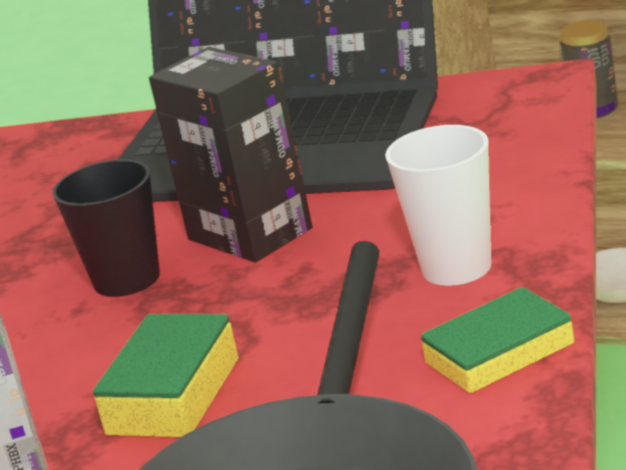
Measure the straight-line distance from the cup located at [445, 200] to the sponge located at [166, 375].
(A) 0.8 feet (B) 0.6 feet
(A) 0.8 feet
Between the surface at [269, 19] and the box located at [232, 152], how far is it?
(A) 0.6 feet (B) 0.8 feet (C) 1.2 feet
(C) 1.2 feet
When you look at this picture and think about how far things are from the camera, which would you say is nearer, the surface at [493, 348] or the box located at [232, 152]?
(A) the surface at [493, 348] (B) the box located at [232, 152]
(A) the surface at [493, 348]
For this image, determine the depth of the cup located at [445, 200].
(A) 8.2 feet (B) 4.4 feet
(B) 4.4 feet
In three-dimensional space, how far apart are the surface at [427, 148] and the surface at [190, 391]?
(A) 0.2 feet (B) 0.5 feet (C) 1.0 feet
(C) 1.0 feet
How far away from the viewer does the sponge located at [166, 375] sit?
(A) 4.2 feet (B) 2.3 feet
(A) 4.2 feet
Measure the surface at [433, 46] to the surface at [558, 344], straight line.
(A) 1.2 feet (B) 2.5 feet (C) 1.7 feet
(C) 1.7 feet
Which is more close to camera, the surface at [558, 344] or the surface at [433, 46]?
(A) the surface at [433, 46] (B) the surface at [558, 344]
(B) the surface at [558, 344]
